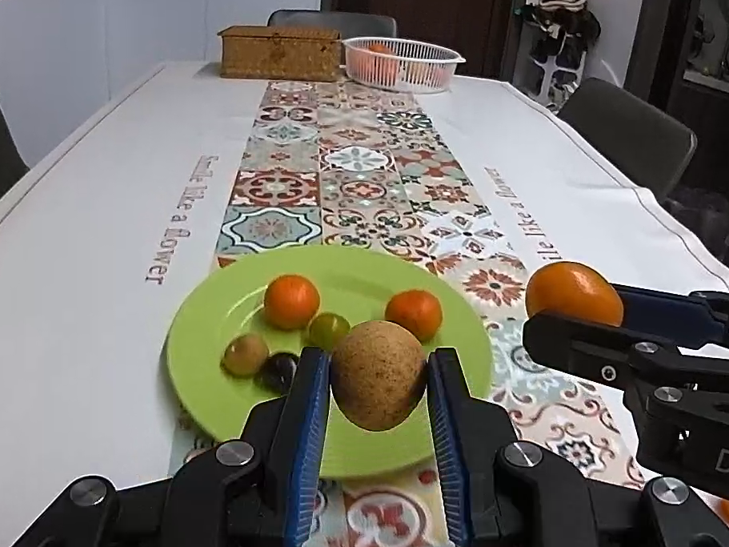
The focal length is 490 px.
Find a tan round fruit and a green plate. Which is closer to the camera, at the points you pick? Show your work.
Tan round fruit: at (376, 363), depth ≈ 11.1 cm
Green plate: at (354, 283), depth ≈ 39.0 cm
Comparison: 11.1 < 39.0
Closer to the camera: tan round fruit
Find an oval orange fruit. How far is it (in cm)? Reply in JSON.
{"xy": [572, 291], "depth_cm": 15.4}
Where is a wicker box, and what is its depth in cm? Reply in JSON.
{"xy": [256, 52], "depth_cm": 94.0}
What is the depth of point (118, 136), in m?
0.644
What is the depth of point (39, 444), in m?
0.228
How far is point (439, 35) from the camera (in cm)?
231.0
